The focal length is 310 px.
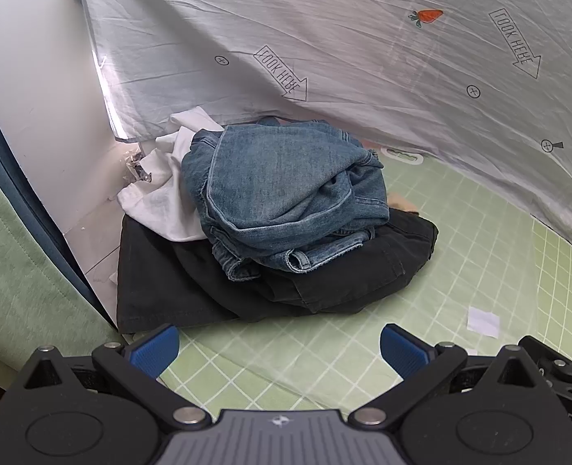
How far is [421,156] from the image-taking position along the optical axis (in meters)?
0.617

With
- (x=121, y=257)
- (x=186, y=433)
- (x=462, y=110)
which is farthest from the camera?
(x=462, y=110)

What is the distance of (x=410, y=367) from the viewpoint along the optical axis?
94 mm

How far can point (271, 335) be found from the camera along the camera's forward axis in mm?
359

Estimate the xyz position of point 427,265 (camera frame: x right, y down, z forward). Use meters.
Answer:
(0.219, 0.049, 0.424)

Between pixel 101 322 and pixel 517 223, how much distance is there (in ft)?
2.480

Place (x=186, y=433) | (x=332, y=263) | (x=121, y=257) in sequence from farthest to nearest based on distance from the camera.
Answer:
(x=121, y=257) > (x=332, y=263) > (x=186, y=433)

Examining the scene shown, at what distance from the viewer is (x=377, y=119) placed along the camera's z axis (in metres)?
0.605

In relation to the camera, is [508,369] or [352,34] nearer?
[508,369]

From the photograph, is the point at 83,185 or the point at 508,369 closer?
the point at 508,369

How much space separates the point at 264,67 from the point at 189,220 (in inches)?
14.67

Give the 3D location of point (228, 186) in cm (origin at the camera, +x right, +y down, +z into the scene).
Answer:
(-5.9, -4.7, 30.3)

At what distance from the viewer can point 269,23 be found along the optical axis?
495mm

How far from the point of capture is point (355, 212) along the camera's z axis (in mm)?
307

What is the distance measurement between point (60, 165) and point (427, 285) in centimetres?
69.7

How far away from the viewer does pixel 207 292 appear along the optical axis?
314mm

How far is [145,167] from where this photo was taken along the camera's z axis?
44.9 centimetres

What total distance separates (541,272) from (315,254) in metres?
0.456

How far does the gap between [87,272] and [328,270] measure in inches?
16.24

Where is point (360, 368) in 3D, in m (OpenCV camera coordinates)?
(0.089, 0.162, 0.324)

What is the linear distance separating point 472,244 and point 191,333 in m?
0.468

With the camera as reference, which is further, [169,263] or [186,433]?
[169,263]

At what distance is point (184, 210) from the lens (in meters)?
0.375
